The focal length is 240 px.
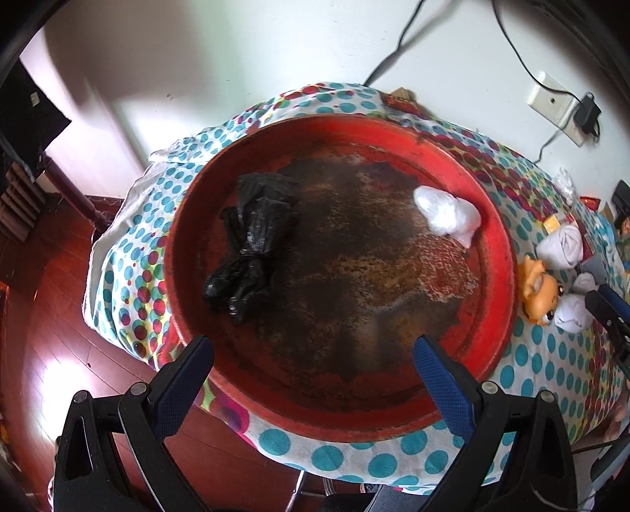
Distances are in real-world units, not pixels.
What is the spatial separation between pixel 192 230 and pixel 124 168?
847 mm

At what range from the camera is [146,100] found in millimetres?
391

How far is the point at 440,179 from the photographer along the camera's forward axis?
0.838 feet

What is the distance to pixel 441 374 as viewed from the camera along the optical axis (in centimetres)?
7.9

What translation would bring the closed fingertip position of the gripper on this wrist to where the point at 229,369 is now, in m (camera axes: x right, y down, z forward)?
(-0.057, 0.035, 0.018)

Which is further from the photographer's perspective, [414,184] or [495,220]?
[414,184]

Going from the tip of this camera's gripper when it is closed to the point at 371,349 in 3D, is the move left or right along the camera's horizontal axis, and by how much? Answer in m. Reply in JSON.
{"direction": "right", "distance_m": 0.045}

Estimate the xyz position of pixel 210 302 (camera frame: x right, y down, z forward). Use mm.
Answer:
(-77, 25, 167)

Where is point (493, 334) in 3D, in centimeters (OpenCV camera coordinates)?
(15.4, 5.7, 16.0)

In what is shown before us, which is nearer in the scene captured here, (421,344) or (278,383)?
(421,344)

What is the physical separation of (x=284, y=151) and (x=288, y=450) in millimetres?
302

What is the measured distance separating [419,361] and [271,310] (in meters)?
0.123

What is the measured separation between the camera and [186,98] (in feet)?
1.298

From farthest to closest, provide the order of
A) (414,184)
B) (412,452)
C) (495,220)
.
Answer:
1. (414,184)
2. (495,220)
3. (412,452)

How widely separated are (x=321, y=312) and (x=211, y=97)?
0.506 m

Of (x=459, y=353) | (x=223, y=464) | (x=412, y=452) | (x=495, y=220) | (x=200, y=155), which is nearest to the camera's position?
(x=412, y=452)

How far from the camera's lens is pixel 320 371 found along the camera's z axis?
17.2cm

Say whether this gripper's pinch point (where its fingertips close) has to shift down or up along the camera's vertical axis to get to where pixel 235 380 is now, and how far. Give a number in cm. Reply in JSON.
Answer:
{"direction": "down", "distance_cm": 3.8}

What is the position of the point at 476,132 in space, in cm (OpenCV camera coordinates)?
(30.7, -25.5, 32.9)

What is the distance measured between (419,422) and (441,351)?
2.90 inches

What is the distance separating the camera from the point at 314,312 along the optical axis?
0.192 m

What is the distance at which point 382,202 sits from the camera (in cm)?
24.1

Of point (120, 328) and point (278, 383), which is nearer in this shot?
point (278, 383)

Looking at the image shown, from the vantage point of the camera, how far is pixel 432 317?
0.626ft

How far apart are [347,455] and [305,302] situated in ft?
0.429

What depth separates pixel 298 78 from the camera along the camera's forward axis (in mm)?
340

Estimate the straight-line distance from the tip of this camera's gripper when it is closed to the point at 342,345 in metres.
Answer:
0.061
